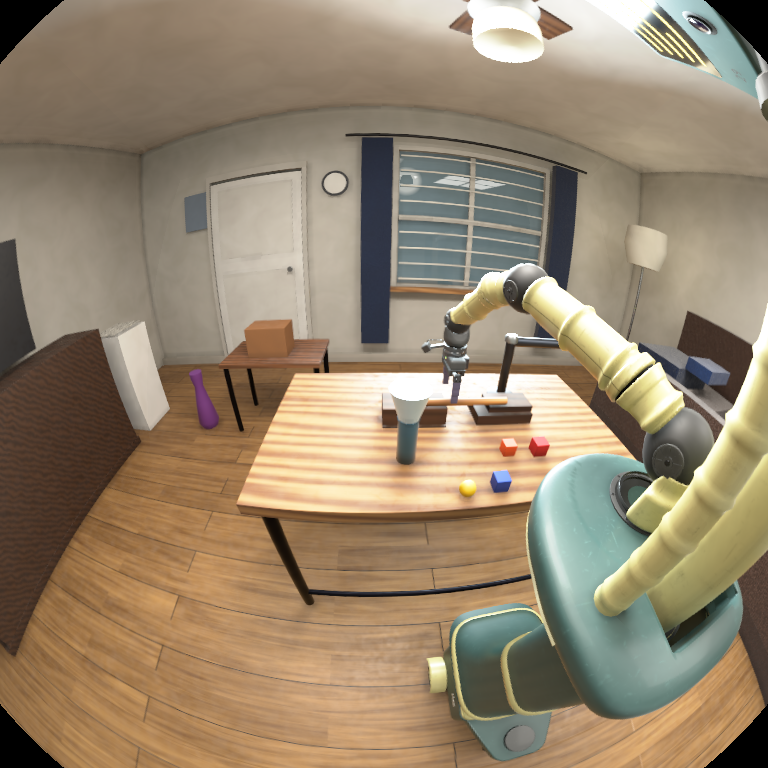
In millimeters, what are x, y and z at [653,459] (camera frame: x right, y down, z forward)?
(346, 97, 269)

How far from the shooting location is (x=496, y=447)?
0.835 metres

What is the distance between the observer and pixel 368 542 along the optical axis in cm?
135.3

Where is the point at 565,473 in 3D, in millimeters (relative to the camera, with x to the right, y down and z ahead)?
(283, 140, 398)

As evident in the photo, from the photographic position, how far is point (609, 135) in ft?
5.169

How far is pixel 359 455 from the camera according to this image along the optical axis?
80.7 cm

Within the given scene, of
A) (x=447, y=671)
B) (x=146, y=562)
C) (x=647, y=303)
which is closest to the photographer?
(x=447, y=671)

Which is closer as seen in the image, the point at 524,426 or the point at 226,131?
the point at 524,426

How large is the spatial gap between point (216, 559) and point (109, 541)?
0.774 m

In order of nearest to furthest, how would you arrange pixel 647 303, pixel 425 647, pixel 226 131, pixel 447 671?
pixel 447 671
pixel 425 647
pixel 226 131
pixel 647 303

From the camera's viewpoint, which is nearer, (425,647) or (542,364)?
(425,647)

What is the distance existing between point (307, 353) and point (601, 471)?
1804 mm

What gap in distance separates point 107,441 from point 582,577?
2.521 meters

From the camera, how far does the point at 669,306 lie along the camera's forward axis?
2215 millimetres

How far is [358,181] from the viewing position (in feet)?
7.849

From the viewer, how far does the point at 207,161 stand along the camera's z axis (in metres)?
2.132

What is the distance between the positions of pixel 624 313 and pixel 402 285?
2997 mm

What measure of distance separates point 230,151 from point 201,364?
2434 mm

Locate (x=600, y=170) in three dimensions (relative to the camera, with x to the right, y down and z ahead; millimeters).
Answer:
(2471, -2437, 2186)

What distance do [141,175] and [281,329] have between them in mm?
2978

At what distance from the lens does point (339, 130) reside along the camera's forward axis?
2121 millimetres

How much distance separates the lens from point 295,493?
0.675m

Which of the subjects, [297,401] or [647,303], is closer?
[297,401]
